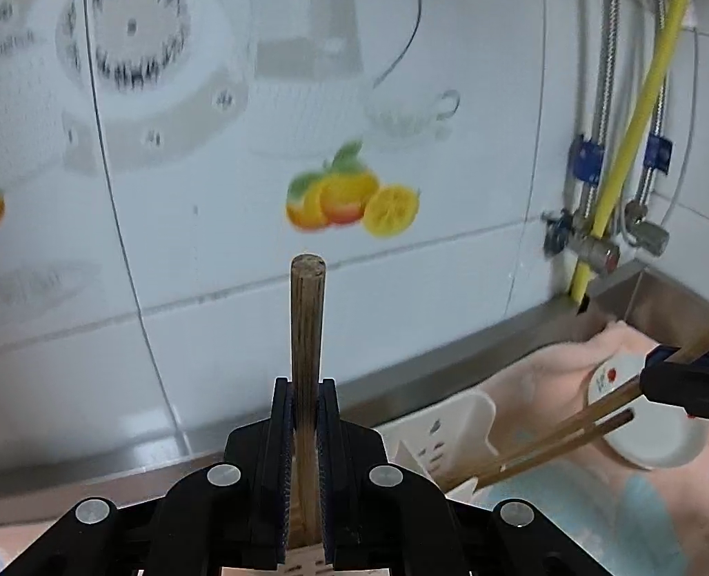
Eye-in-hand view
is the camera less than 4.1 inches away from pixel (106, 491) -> No
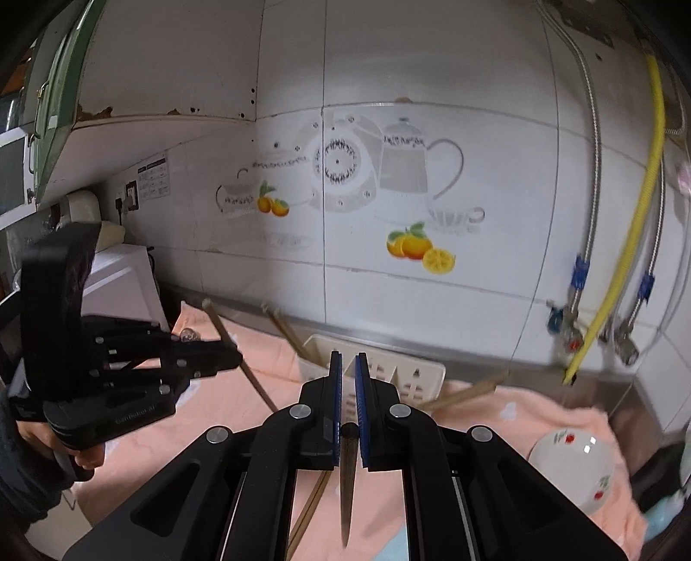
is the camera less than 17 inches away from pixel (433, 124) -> Yes
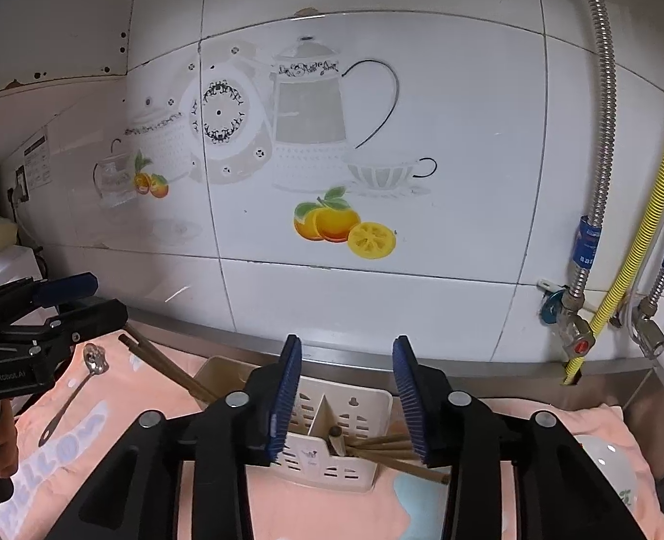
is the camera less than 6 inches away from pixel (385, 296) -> No
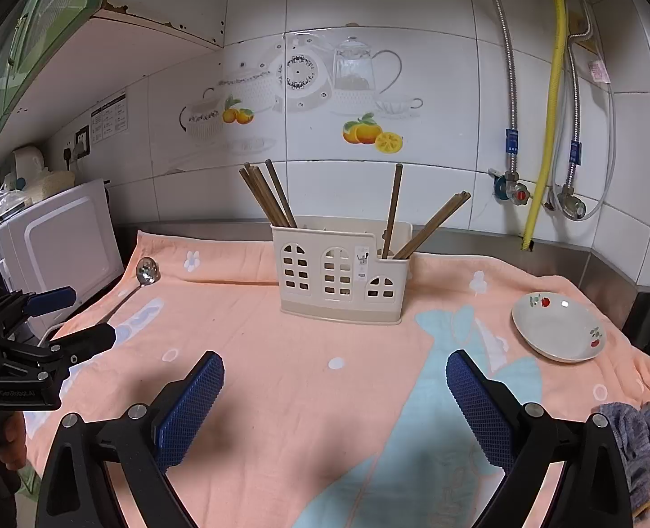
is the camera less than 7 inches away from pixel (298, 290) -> No
